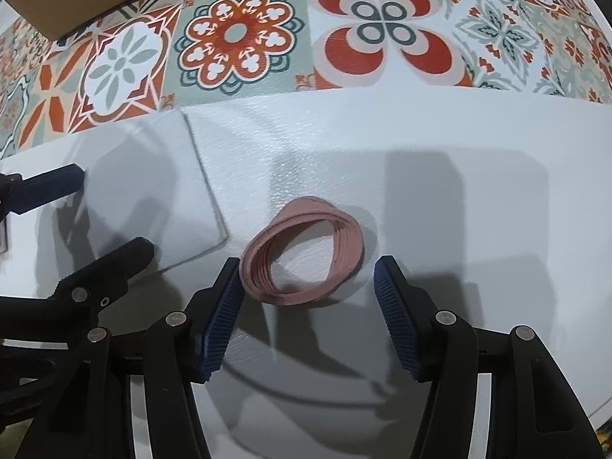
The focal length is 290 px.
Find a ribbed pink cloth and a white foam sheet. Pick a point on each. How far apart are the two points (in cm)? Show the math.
Ribbed pink cloth: at (305, 210), depth ≈ 11.9 cm
White foam sheet: at (146, 184), depth ≈ 13.5 cm
Difference in the image plane ≈ 8.6 cm
Depth difference = 13.5 - 11.9 = 1.6 cm
Straight-line distance = √(difference in the image plane² + depth difference²) = √(8.6² + 1.6²) = 8.7 cm
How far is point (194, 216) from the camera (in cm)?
13.0
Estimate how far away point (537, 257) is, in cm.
11.5
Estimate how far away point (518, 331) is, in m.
0.062
